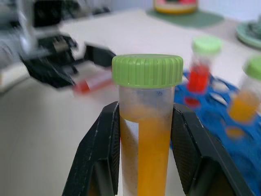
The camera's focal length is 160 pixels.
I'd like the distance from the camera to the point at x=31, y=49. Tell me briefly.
7.6 inches or so.
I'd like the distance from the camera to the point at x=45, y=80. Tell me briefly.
6.5 inches or so.
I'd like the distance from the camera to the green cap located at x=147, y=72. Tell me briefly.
2.6 inches or so.
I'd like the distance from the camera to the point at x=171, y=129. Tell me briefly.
3.4 inches or so.
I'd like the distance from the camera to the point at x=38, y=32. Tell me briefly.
7.8 inches or so.
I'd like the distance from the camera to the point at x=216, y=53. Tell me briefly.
7.3 inches or so.
